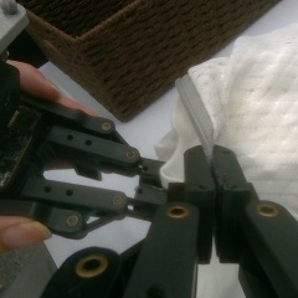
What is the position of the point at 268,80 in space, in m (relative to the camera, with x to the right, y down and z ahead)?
(0.067, -0.038, 0.143)

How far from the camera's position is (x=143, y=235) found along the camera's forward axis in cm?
26.1

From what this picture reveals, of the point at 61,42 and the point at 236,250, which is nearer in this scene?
the point at 236,250

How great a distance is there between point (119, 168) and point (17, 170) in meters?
0.05

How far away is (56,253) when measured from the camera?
0.28 m

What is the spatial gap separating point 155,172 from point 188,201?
0.238 ft

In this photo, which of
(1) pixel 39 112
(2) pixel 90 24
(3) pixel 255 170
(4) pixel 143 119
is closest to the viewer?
(3) pixel 255 170

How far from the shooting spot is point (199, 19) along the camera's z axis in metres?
0.32

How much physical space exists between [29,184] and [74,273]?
89 millimetres

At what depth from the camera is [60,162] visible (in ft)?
0.53

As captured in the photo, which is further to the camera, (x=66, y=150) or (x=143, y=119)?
(x=143, y=119)

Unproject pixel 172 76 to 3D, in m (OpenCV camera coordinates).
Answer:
(0.030, -0.093, 0.343)

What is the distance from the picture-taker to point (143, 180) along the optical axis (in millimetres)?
156

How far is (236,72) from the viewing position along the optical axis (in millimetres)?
144

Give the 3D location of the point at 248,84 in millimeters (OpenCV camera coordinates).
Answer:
(56, -36, 145)

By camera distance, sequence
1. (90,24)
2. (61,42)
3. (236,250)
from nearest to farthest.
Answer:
(236,250) → (61,42) → (90,24)

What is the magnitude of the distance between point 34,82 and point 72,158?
1.75 inches

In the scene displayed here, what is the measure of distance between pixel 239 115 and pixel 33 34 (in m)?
0.38

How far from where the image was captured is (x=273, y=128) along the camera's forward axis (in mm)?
129

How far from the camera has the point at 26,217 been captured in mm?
125

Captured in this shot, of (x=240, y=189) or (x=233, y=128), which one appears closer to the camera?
(x=240, y=189)

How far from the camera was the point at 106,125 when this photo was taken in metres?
0.16

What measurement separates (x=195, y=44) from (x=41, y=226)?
0.29 metres
